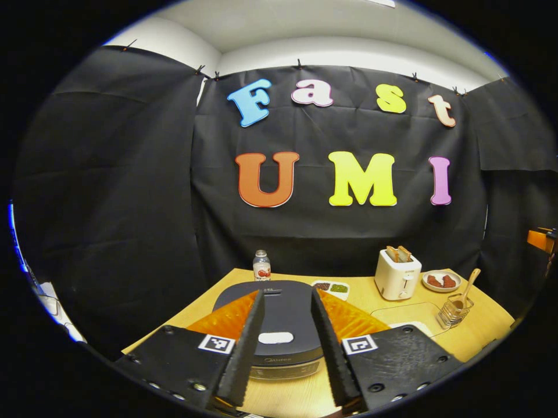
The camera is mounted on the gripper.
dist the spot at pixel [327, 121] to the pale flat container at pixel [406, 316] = 104.6cm.
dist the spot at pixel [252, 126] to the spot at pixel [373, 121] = 65.5cm.
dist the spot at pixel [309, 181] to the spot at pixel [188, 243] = 73.1cm.
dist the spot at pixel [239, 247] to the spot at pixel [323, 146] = 73.0cm.
